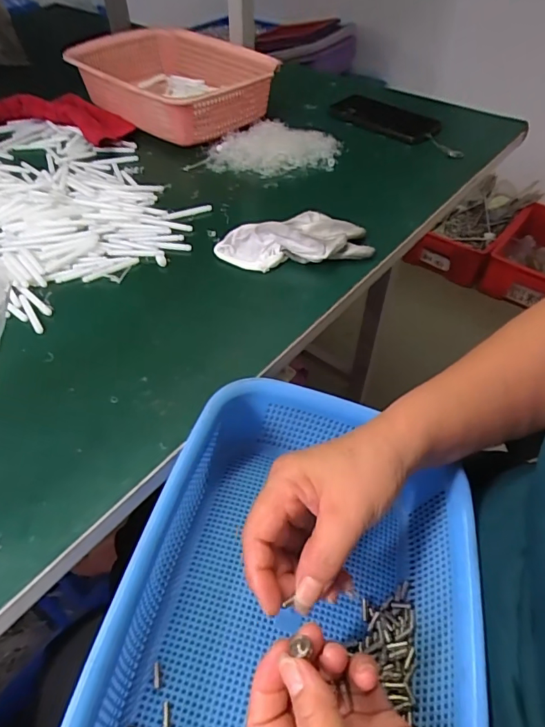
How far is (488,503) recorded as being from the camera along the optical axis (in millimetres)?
344

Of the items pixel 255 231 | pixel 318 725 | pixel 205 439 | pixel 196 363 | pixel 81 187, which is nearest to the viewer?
pixel 318 725

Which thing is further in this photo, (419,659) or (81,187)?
(81,187)

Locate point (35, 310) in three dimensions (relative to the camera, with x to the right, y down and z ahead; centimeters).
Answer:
(-21.9, -4.9, 43.2)

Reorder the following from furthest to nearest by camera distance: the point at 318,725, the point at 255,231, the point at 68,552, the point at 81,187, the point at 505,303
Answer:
the point at 505,303, the point at 81,187, the point at 255,231, the point at 68,552, the point at 318,725

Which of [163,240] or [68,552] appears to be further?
[163,240]

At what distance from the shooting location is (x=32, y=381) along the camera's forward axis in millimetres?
377

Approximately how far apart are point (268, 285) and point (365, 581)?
0.279 metres

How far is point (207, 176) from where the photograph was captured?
23.32 inches

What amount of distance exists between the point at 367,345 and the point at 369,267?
0.603m

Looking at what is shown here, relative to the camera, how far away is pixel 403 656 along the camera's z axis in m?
0.315

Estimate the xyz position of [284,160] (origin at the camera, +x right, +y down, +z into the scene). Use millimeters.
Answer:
(16, -263, 604)

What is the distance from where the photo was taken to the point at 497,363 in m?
0.333

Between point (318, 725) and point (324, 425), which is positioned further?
point (324, 425)

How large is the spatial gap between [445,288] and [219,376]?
127.7cm

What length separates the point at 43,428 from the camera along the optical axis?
0.353 meters

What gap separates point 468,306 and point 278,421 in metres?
1.248

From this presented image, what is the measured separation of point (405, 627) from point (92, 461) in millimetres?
251

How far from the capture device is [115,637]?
9.76 inches

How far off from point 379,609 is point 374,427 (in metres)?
0.143

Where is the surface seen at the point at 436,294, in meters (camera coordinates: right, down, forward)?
(0.507, -0.215, 1.445)

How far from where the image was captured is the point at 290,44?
149.1cm

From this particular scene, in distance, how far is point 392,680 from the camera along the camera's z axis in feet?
1.001
